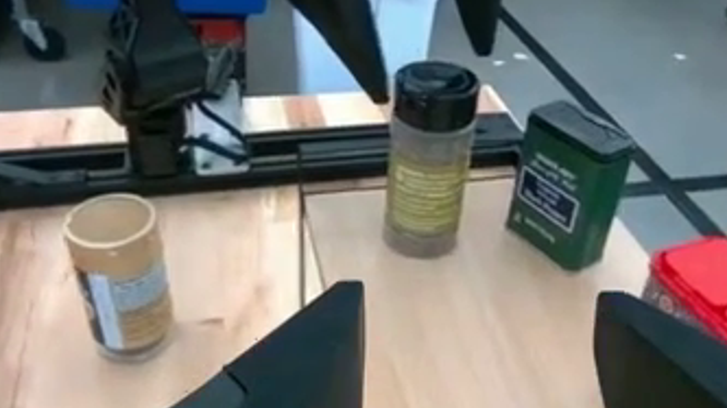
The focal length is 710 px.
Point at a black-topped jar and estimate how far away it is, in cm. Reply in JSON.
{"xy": [437, 86], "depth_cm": 36.2}
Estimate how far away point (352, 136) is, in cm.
76.6
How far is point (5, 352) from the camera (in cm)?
51.1
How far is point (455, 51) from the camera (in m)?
2.77
